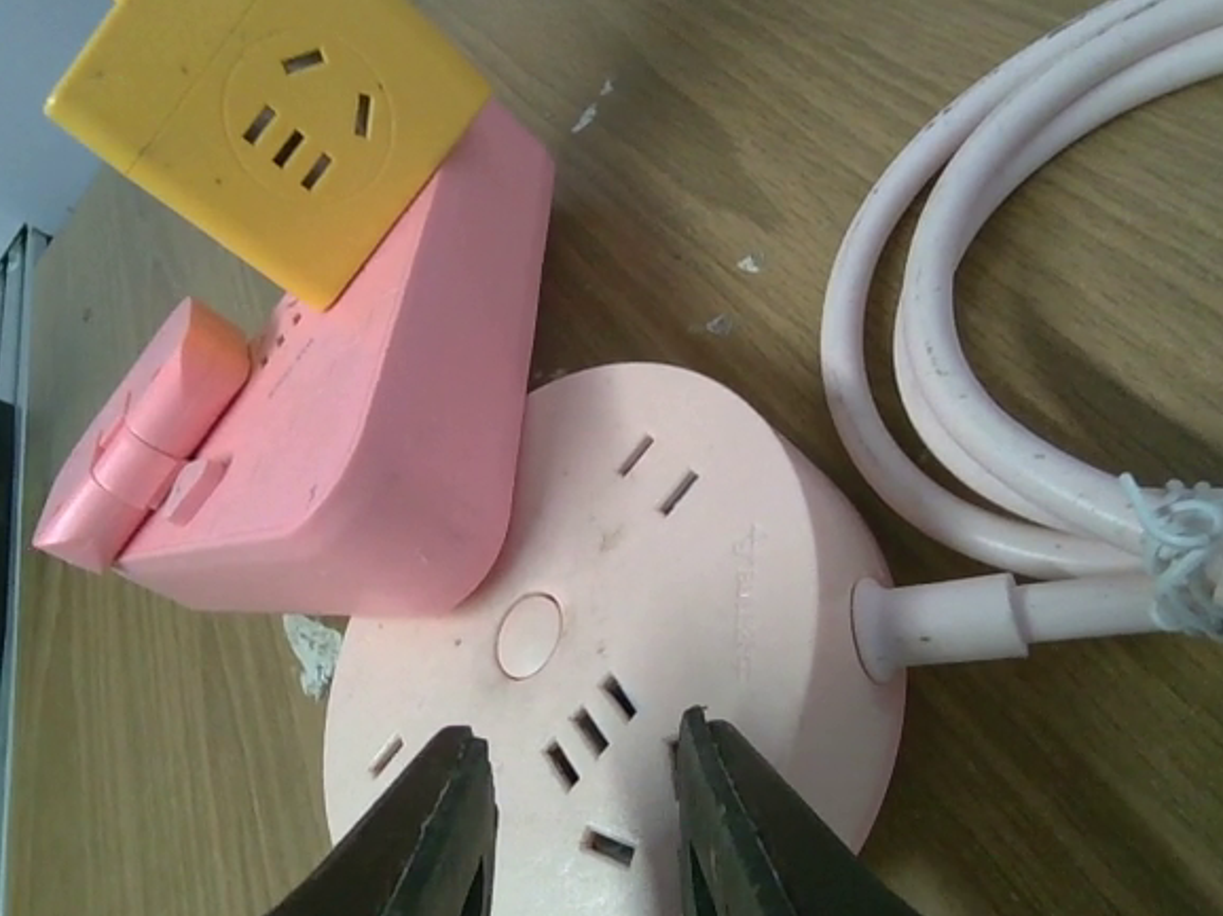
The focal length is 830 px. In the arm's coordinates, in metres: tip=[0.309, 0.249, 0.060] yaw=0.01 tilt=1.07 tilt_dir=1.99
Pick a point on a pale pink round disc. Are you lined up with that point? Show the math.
Pale pink round disc: pixel (601, 694)
Spot straight below the gripper: (647, 781)
Error right in the image ≈ -0.008 m
Error up in the image ≈ 0.012 m
Image right, in the arm's axes = (cos(yaw), sin(yaw)) = (cos(0.01), sin(0.01)) = (1.000, 0.010)
Image up, in the arm's axes = (-sin(yaw), cos(yaw)) = (-0.010, 1.000)
Move = error right · image right + error up · image up = -0.008 · (1.000, 0.010) + 0.012 · (-0.010, 1.000) = (-0.008, 0.012) m
Target = tip + move = (0.309, 0.249) + (-0.008, 0.012) = (0.301, 0.261) m
Length of the move = √((-0.008)² + 0.012²) = 0.014 m
Lined up (within 0.02 m)? 0.014 < 0.02, so yes
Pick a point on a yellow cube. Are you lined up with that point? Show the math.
Yellow cube: pixel (263, 113)
Spot straight below the gripper: (647, 781)
Error right in the image ≈ -0.048 m
Error up in the image ≈ 0.114 m
Image right, in the arm's axes = (cos(yaw), sin(yaw)) = (cos(0.01), sin(0.01)) = (1.000, 0.010)
Image up, in the arm's axes = (-sin(yaw), cos(yaw)) = (-0.010, 1.000)
Move = error right · image right + error up · image up = -0.048 · (1.000, 0.010) + 0.114 · (-0.010, 1.000) = (-0.049, 0.114) m
Target = tip + move = (0.309, 0.249) + (-0.049, 0.114) = (0.260, 0.363) m
Length of the move = √((-0.049)² + 0.114²) = 0.124 m
Lined up (within 0.02 m)? 0.124 ≥ 0.02, so no
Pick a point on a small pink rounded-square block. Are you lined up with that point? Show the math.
Small pink rounded-square block: pixel (157, 409)
Spot straight below the gripper: (647, 781)
Error right in the image ≈ -0.113 m
Error up in the image ≈ 0.088 m
Image right, in the arm's axes = (cos(yaw), sin(yaw)) = (cos(0.01), sin(0.01)) = (1.000, 0.010)
Image up, in the arm's axes = (-sin(yaw), cos(yaw)) = (-0.010, 1.000)
Move = error right · image right + error up · image up = -0.113 · (1.000, 0.010) + 0.088 · (-0.010, 1.000) = (-0.114, 0.087) m
Target = tip + move = (0.309, 0.249) + (-0.114, 0.087) = (0.195, 0.336) m
Length of the move = √((-0.114)² + 0.087²) = 0.143 m
Lined up (within 0.02 m)? 0.143 ≥ 0.02, so no
